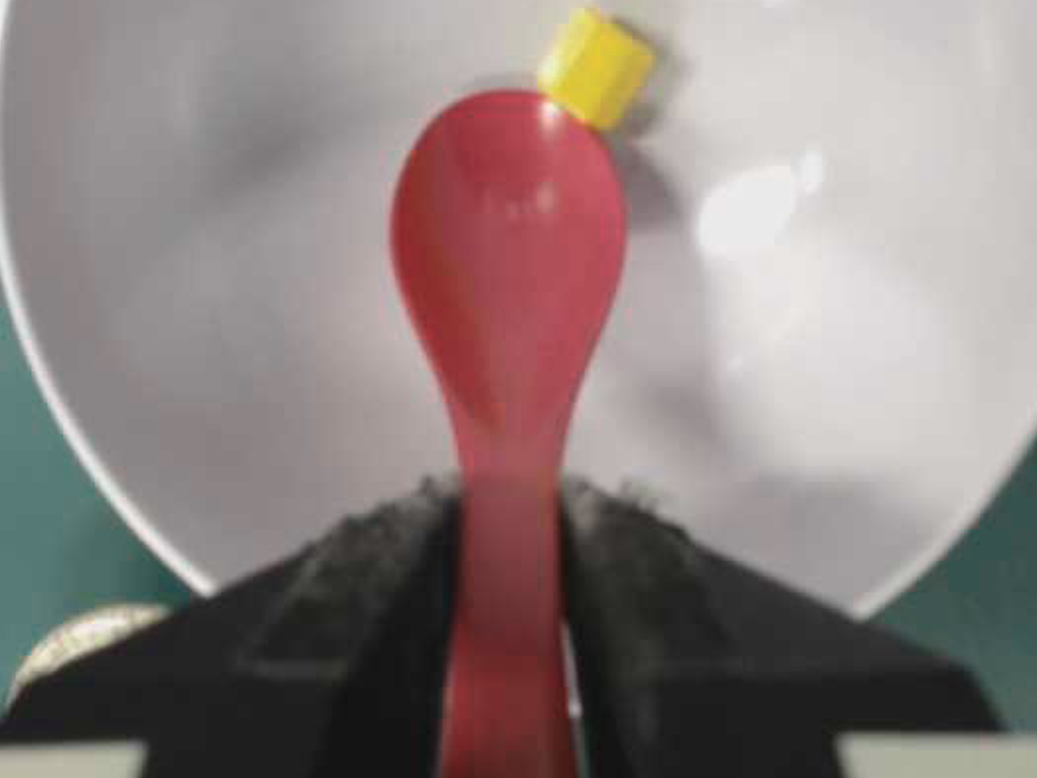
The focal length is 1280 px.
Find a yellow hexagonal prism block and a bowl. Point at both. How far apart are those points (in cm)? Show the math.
Yellow hexagonal prism block: at (595, 64), depth ~ 21.1 cm
Bowl: at (891, 356), depth ~ 19.7 cm
Difference across the image ~ 6.6 cm
Depth difference = 21.1 - 19.7 = 1.4 cm
Total distance = sqrt(difference across the image**2 + depth difference**2) = sqrt(6.6**2 + 1.4**2) = 6.7 cm
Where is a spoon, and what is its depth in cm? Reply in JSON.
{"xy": [502, 275], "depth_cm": 17.6}
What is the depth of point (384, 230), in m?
0.225
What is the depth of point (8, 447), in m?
0.260
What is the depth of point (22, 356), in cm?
25.5
